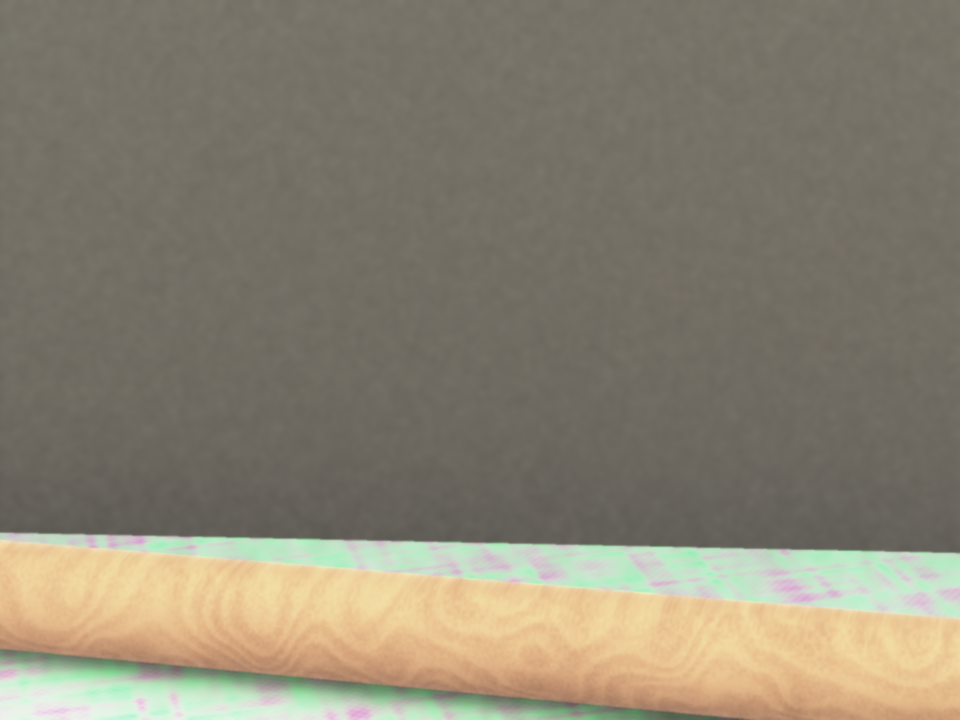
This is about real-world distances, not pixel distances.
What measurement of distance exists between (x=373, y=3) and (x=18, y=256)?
0.366 ft

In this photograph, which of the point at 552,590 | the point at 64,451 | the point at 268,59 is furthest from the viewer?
the point at 64,451

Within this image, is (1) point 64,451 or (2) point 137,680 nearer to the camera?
(2) point 137,680

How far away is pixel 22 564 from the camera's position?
56.4cm

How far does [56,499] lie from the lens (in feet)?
2.11

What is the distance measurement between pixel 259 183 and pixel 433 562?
102 millimetres

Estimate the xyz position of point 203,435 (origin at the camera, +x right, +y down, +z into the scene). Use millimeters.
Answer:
(-70, 19, 634)

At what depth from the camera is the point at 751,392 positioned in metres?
0.61

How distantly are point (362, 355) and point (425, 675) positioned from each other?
0.11m

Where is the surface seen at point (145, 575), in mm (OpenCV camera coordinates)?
(-74, 48, 556)

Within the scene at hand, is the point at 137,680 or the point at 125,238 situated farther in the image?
the point at 125,238

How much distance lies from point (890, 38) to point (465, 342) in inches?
4.96

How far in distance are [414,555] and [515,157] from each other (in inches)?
4.06

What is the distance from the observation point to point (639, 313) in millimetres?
608

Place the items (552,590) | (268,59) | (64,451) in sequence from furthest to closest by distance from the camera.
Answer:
1. (64,451)
2. (268,59)
3. (552,590)

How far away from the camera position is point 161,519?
642 mm

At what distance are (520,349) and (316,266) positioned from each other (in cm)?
5.4

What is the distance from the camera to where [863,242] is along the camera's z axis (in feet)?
1.96

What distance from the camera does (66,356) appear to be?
2.073 feet

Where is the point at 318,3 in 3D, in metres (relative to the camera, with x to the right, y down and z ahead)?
(-0.038, -0.084, 0.596)

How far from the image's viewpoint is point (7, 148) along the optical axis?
61.7cm

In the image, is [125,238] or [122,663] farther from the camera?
[125,238]

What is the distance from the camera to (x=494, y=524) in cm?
63.0
